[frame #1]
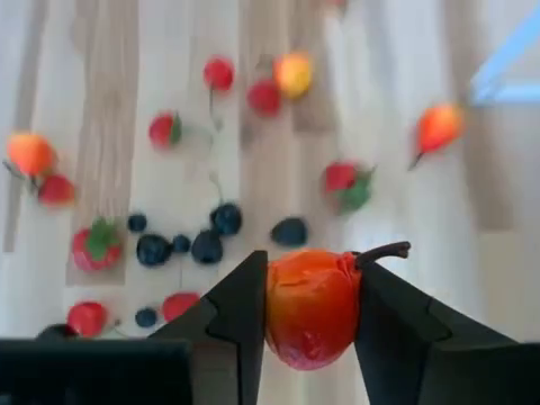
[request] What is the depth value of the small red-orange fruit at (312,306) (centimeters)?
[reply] Around 8.4 cm.
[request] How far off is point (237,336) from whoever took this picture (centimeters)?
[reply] Around 6.1 cm.
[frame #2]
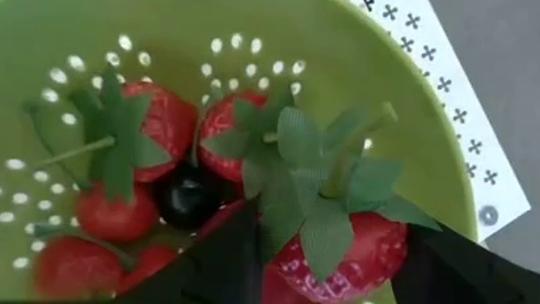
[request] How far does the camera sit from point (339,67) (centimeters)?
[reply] Around 13.2 cm.
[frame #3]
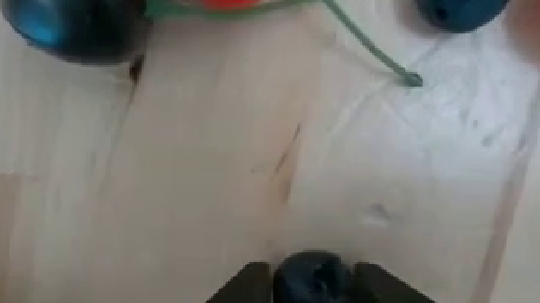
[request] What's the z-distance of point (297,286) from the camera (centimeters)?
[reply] Around 10.2 cm.
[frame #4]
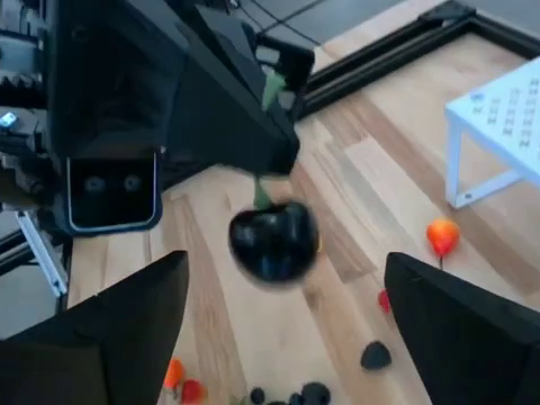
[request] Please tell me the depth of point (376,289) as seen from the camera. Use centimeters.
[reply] Around 37.6 cm.
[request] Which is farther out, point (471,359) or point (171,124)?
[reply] Point (171,124).
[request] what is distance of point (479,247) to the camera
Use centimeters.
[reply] Around 36.9 cm.
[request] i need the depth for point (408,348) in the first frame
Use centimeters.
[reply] Around 6.5 cm.
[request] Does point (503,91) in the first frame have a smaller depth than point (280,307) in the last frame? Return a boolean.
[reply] True
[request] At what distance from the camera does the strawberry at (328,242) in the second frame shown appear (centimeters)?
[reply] Around 8.7 cm.
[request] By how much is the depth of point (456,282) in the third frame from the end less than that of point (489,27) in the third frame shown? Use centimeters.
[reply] 3.6 cm.
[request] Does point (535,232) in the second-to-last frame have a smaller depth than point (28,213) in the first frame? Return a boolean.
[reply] True
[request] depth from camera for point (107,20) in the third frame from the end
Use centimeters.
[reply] Around 11.9 cm.
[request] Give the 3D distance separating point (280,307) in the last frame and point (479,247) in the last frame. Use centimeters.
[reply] Around 21.0 cm.
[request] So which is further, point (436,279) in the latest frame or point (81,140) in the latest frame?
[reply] Point (81,140) in the latest frame.
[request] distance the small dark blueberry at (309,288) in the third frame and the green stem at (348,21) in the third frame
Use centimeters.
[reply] Around 4.9 cm.
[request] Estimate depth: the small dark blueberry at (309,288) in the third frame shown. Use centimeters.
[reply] Around 10.2 cm.
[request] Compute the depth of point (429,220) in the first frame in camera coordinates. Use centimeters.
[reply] Around 27.4 cm.
